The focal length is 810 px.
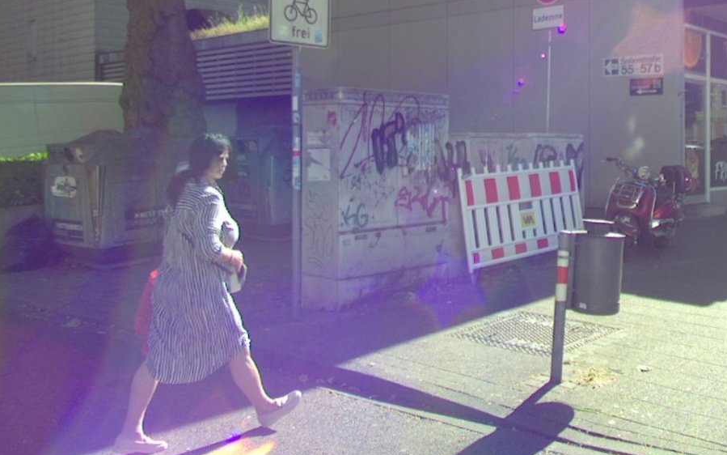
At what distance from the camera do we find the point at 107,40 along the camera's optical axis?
88.2 feet

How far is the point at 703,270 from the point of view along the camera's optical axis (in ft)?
26.9

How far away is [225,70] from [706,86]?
12827 mm

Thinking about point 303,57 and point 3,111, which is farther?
point 303,57

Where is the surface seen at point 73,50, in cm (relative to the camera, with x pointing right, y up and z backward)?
(-948, 572, -2757)

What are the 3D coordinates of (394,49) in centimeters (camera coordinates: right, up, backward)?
(67, 367, -1692)

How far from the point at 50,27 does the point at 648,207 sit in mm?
25318

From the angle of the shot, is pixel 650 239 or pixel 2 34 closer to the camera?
pixel 650 239

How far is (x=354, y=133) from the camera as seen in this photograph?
683 centimetres

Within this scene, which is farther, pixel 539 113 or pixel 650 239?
pixel 539 113

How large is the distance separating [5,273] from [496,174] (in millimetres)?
6107

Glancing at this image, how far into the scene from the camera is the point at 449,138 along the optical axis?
7.67 metres

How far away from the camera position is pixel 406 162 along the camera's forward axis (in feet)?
23.8

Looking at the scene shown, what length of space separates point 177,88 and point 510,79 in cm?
617

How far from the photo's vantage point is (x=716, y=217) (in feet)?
42.3

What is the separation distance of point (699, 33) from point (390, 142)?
331 inches

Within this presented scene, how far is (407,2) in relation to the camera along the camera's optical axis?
16609 millimetres

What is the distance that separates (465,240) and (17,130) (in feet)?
43.1

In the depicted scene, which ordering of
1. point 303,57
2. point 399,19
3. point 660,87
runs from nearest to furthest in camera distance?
point 660,87 < point 399,19 < point 303,57

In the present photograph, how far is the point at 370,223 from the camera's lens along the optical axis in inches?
276

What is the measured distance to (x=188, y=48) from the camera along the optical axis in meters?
15.4

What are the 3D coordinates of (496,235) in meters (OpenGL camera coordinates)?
(1.36, -0.08, -8.14)

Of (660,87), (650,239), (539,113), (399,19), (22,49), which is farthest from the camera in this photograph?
(22,49)
